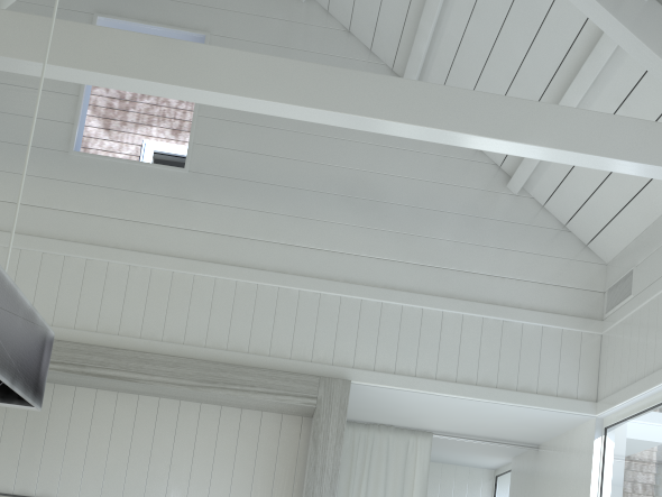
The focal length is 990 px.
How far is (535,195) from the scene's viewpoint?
6.78 m

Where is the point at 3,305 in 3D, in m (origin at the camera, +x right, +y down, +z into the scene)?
(-0.93, 0.17, 2.88)

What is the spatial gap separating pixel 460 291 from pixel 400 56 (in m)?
1.60

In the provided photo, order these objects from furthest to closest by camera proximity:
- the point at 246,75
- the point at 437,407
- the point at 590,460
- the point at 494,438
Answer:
the point at 494,438, the point at 437,407, the point at 590,460, the point at 246,75

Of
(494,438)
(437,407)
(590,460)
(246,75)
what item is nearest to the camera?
(246,75)

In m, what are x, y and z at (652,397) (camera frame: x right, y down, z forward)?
(1.86, 0.85, 5.59)

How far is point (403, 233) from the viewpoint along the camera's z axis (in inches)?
262

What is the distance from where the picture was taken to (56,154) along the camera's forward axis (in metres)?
6.65

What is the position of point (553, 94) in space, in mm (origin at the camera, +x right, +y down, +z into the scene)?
(1279, -869, 5825)

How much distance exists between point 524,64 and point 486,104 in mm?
1534

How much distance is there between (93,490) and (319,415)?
5.10 feet

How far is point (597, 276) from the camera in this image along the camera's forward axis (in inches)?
263

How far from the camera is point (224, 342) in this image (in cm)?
634

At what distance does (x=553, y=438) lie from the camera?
7258mm

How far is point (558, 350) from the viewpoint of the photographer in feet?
21.3

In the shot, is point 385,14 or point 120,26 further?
point 120,26

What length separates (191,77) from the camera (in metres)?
4.35

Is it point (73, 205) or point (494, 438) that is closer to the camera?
point (73, 205)

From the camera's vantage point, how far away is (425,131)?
441 centimetres

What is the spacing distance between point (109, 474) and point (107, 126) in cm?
499

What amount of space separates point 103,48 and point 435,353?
3016 millimetres

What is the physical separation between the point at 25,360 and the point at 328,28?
444 centimetres

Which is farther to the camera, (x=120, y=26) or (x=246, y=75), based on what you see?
(x=120, y=26)
